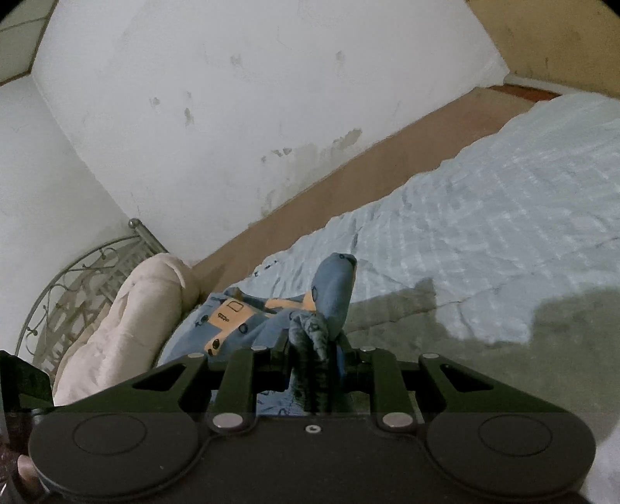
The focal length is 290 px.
What depth would a depth sensor at the camera report for the point at column 505, row 69?
Answer:
80.6 cm.
Work out how far the point at column 353, row 207 is from the camera's viewpoint.
Answer:
77.6 cm.
Which is nearer to us in this shot, the point at column 423, row 155 or the point at column 319, row 129?
Answer:
The point at column 423, row 155.
Which is further into the scene, the point at column 406, row 289 or the point at column 186, row 53?
Answer:
The point at column 186, row 53.
At what distance from the camera does the point at column 180, row 135 appear?
Answer:
135.6 cm.
Estimate, in the real 3D scene, the distance from the point at column 423, row 155 to the point at column 180, row 135.
Answer:
128.4 cm.
